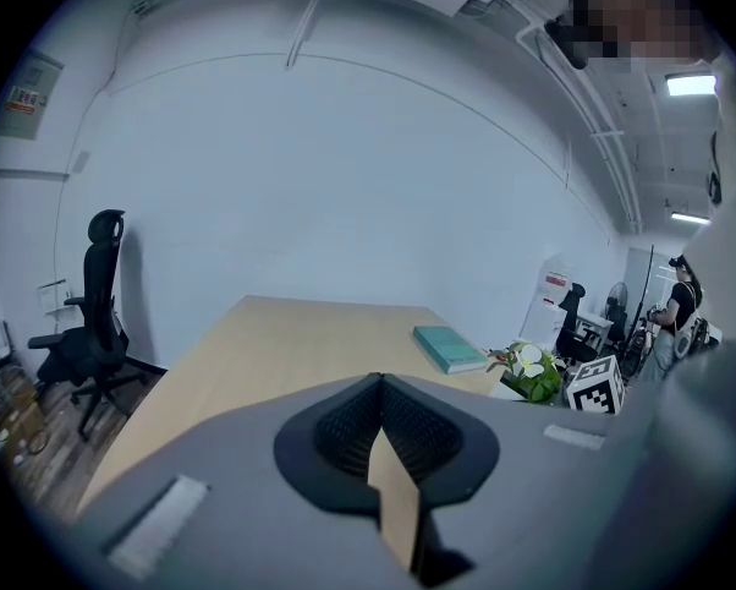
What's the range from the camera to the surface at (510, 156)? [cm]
90 centimeters
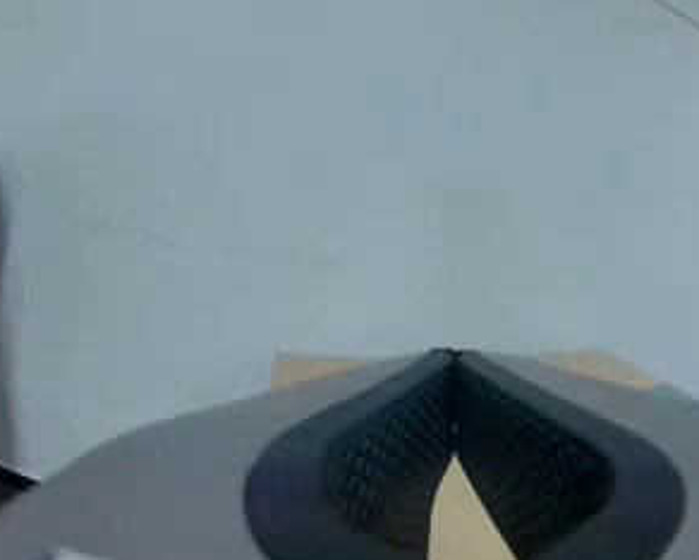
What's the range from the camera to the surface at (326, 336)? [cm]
95 centimeters
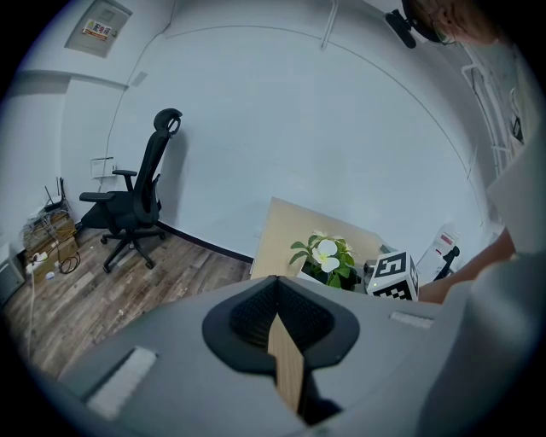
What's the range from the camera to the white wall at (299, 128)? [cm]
76 centimeters
